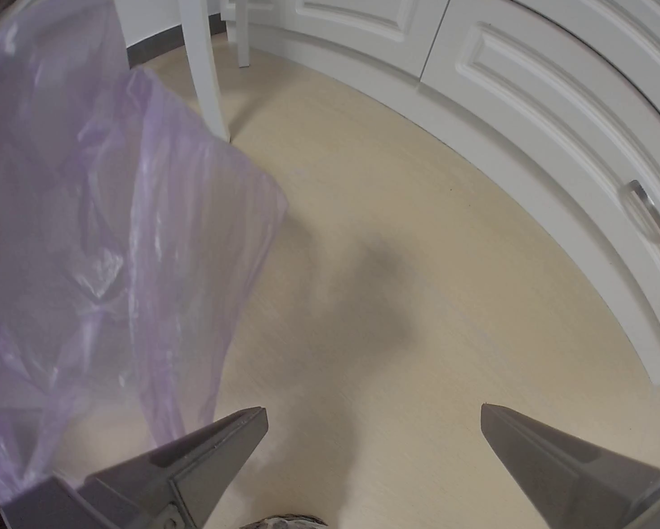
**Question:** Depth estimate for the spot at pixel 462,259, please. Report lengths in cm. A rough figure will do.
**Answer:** Maybe 26 centimetres.

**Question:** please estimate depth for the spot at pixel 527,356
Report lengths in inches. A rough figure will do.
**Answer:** The depth is 8 inches.

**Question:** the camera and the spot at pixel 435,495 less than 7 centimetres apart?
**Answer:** no

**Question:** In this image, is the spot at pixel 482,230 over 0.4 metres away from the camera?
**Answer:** no

